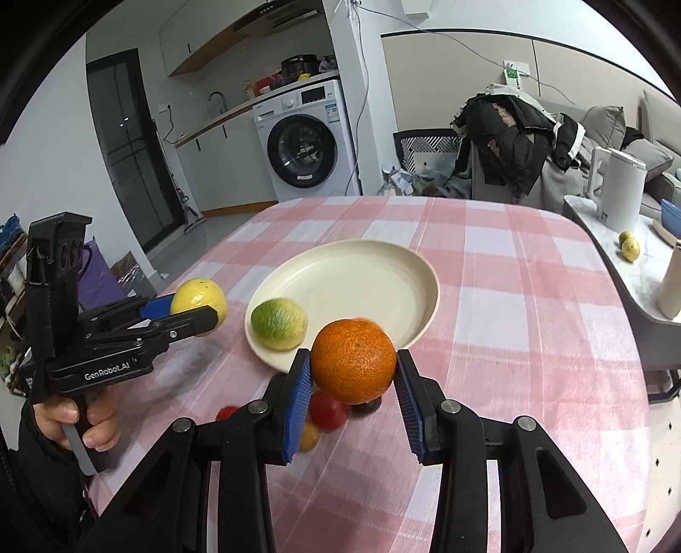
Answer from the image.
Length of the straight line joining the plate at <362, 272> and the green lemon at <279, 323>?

approx. 132 millimetres

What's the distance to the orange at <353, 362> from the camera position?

approx. 106 millimetres

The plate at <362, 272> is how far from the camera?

approx. 318 millimetres

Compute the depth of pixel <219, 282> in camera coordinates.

approx. 383 millimetres

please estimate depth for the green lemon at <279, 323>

approx. 223 millimetres

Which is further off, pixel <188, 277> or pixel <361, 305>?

pixel <188, 277>

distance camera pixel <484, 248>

approx. 323 millimetres

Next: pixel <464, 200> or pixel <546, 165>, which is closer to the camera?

pixel <464, 200>

